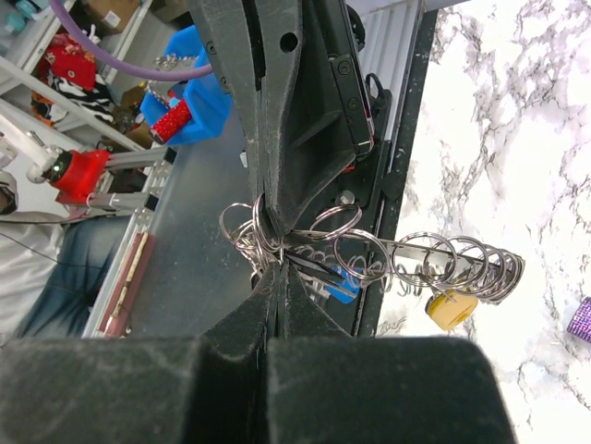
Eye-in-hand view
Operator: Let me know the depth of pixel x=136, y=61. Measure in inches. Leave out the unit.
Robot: 82.0
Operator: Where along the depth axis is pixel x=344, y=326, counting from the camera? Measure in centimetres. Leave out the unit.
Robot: 45.2
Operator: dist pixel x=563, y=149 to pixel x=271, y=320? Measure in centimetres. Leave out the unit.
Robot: 43.8
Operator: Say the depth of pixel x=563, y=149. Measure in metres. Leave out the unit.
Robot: 0.393
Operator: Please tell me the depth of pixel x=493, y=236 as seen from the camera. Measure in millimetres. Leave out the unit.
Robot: 398
